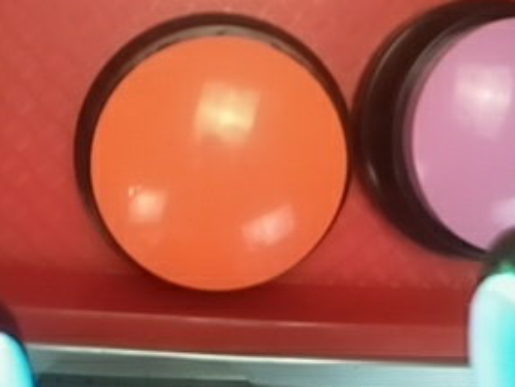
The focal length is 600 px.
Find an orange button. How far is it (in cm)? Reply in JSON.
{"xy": [218, 148], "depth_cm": 16.6}
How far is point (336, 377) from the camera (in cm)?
19.1
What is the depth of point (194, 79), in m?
0.165
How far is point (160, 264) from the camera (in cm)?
16.6
